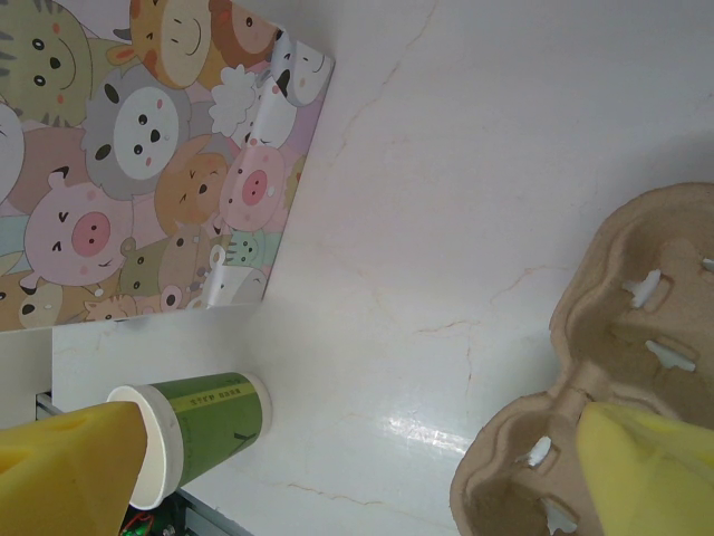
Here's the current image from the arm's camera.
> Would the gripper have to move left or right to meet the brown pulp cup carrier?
Right
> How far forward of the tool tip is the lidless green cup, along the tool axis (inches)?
Approximately 6.6 inches
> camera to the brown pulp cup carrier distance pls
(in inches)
Approximately 8.8 inches
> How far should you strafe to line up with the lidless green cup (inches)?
Left: 4.5 inches
